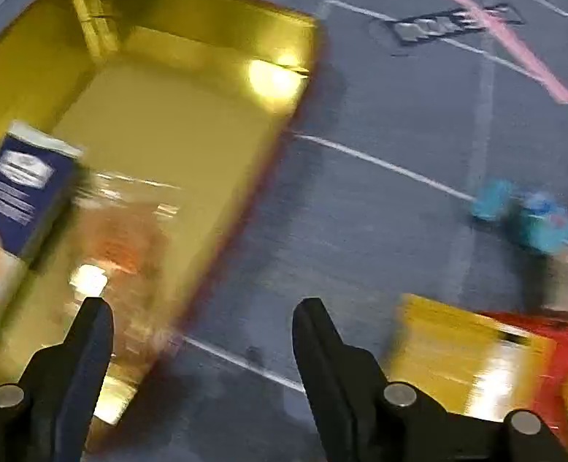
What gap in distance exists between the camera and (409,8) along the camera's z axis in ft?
0.98

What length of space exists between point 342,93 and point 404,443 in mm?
225

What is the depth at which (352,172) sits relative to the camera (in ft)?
0.78

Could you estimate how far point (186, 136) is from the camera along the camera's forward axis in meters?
0.24

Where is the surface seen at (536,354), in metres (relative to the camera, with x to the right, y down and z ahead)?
(0.118, 0.058, 0.178)

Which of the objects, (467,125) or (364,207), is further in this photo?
(467,125)

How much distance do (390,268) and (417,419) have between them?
0.15 m

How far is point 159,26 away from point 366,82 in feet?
0.46

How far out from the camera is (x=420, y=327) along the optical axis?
199mm

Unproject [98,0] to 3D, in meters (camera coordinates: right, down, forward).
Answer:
(-0.121, -0.155, 0.255)

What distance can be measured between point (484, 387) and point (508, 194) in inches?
4.61

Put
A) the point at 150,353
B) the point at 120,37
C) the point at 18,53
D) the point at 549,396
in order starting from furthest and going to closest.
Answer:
1. the point at 120,37
2. the point at 18,53
3. the point at 549,396
4. the point at 150,353

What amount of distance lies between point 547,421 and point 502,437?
0.13 metres

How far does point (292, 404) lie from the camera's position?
0.618 feet

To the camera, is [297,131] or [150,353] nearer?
[150,353]

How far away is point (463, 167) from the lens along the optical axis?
0.25 metres

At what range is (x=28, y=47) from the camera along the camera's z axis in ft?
0.75

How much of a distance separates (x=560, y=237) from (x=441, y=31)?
0.17m

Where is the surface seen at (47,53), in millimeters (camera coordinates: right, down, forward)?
(-152, -116, 248)

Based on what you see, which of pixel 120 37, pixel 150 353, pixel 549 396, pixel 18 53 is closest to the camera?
pixel 150 353

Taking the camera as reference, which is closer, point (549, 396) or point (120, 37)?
point (549, 396)

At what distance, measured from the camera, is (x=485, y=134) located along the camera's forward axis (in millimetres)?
257

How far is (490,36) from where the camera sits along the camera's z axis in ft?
0.97
